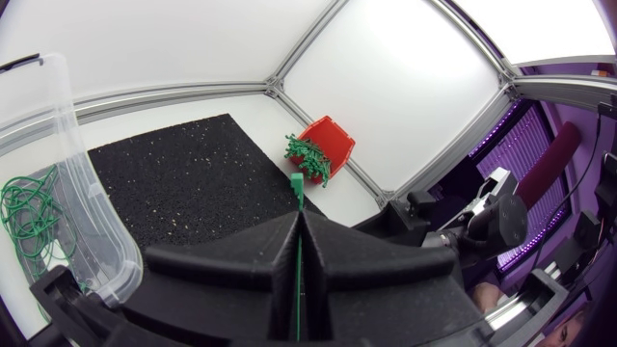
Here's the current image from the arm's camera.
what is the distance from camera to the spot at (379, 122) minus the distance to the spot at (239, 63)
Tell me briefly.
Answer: Around 0.152 meters, I think.
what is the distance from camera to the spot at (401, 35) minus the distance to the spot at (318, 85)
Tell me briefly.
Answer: Around -0.187 meters, I think.
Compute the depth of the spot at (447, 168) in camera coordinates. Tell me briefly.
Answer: About 0.702 meters from the camera.
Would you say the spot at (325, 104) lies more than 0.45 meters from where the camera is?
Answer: Yep.
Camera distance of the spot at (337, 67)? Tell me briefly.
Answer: That's 0.803 meters.
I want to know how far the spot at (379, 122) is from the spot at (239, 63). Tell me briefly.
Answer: Just about 0.557 meters.
